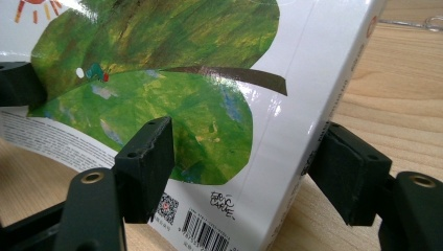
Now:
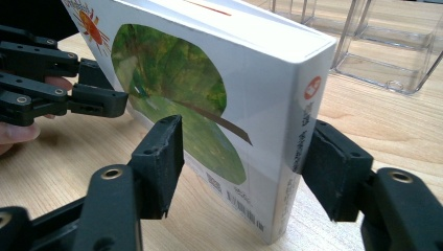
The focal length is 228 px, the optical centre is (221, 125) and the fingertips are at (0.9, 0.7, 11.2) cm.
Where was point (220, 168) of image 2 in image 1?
[200, 164]
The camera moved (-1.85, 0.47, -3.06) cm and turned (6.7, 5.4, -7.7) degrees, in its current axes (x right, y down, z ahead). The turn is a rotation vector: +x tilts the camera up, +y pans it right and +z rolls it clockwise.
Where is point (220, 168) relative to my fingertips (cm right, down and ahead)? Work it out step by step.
Match in image 1: (200, 164)
Lens distortion: small
Corrected for the turn = (200, 164) rotated by (-6.7, -5.4, 7.7) degrees = (170, 188)
Parallax in x = 170 − 220 = -50 px
Pixels from centre = 170 − 221 = -51 px
Depth = (focal length × move right − pixels from centre × move ahead) ÷ parallax = (228 × (-1.85) − (-51) × (-3.06)) ÷ (-50) = (-421.8 − 156.06) ÷ (-50) = -577.86 ÷ (-50) = 11.6 cm
Right of the camera = (x − centre x) × depth ÷ focal length = (220 − 221) × 11.6 ÷ 228 = -0.1 cm
Down from the camera = (y − centre y) × depth ÷ focal length = (168 − 125) × 11.6 ÷ 228 = 2.2 cm
From the fingertips = (right, down, depth) − fingertips = (-0.1, 2.2, 11.6) − (0.9, 0.7, 11.2) = (-1.0, 1.5, 0.4) cm
Would closing now pinch that exact spot? maybe
